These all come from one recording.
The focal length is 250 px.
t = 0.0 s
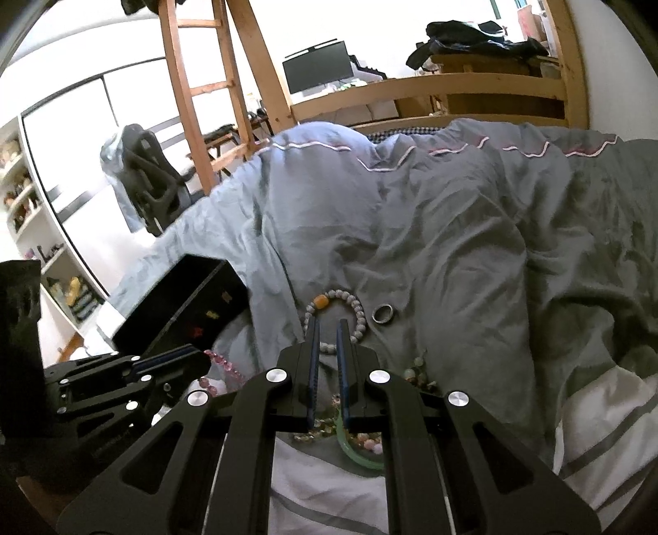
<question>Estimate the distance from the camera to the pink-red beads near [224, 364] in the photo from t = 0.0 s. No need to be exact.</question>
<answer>17 cm</answer>
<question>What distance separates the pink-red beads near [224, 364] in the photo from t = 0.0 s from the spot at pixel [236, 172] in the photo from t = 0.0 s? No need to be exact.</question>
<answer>49 cm</answer>
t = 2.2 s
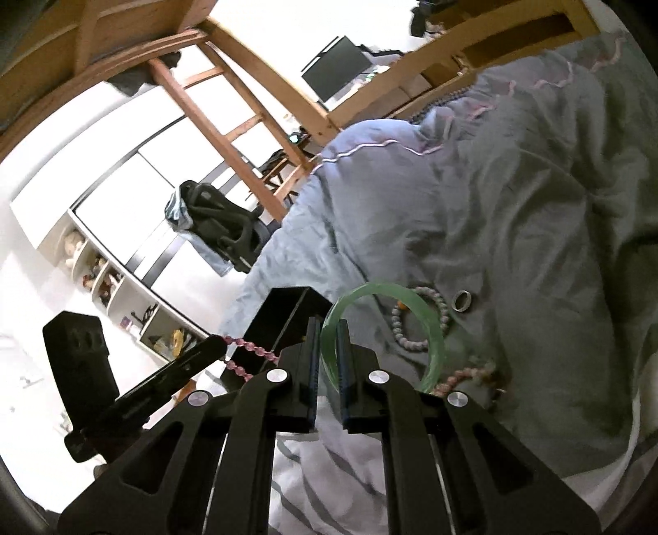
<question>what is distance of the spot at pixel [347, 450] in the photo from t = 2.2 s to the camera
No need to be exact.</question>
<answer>18 cm</answer>
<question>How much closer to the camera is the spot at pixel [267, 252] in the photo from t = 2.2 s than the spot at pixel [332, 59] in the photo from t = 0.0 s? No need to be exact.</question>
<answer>85 cm</answer>
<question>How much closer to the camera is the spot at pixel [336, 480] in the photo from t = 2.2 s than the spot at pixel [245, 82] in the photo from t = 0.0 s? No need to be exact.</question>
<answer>162 cm</answer>
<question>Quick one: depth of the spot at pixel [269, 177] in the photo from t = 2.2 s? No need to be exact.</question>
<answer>201 cm</answer>
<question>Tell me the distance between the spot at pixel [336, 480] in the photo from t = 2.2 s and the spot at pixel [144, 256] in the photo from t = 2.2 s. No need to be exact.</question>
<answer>224 cm</answer>
